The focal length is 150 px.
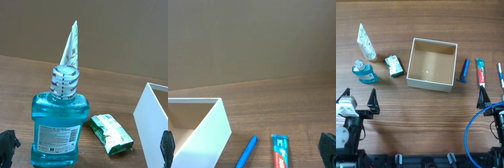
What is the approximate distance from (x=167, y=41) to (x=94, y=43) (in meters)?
0.292

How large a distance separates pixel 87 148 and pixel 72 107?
0.144 meters

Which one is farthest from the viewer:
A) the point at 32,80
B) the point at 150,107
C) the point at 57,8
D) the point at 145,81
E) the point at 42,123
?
the point at 145,81

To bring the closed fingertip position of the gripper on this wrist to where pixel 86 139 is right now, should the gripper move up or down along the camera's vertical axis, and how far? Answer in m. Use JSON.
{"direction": "down", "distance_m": 0.082}

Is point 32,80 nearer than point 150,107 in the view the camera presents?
No

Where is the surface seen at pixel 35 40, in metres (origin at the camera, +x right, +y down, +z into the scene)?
(-0.181, -0.161, 0.569)

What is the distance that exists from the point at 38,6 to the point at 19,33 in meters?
0.117

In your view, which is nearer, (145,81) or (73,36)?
(73,36)

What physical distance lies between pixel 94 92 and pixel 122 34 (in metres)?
0.253

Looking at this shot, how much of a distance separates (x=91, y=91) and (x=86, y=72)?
0.138 m

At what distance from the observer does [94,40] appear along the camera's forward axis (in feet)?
1.886

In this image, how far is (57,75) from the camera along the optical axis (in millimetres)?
170

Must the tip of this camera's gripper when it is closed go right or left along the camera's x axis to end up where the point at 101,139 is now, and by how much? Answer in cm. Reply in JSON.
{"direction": "right", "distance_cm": 3.3}

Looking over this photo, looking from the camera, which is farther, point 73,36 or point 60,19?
point 60,19

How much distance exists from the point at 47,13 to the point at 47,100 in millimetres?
429

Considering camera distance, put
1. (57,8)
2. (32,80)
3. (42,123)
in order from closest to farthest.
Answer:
(42,123), (32,80), (57,8)

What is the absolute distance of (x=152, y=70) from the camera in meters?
0.652

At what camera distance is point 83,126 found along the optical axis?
343 millimetres

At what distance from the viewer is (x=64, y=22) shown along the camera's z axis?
0.538 meters

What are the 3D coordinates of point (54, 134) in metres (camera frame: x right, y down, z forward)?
(-0.040, 0.068, 0.204)

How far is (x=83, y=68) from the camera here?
622 millimetres

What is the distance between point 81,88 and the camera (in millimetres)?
487

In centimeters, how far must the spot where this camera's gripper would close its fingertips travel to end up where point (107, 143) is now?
20.9

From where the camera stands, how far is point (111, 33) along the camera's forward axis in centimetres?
56.2

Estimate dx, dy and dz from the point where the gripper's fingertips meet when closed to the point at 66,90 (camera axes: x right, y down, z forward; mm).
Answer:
(-23, -27, 82)

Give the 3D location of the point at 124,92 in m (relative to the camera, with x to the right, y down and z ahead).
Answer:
(0.138, 0.028, 0.513)

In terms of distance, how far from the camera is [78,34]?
0.560 meters
